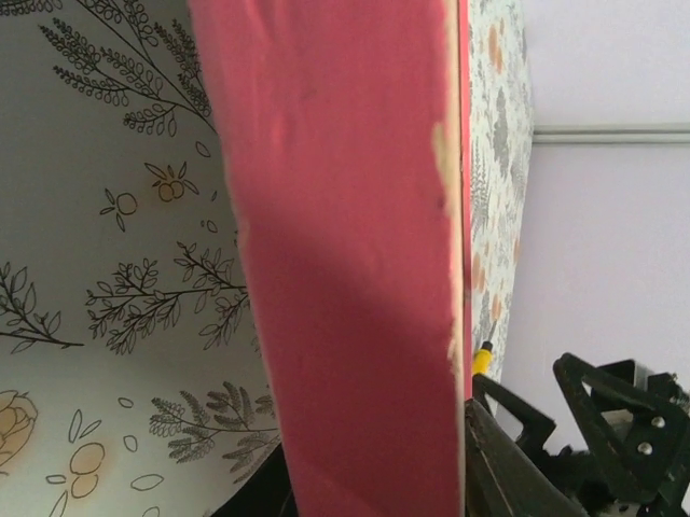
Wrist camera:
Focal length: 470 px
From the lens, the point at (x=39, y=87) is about 104 millimeters away.
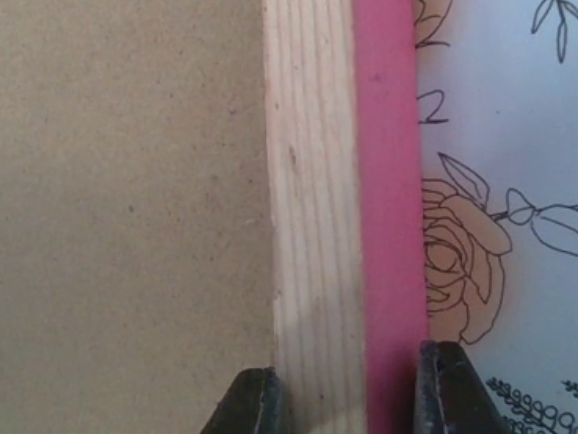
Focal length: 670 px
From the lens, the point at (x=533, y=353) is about 92 millimeters away.
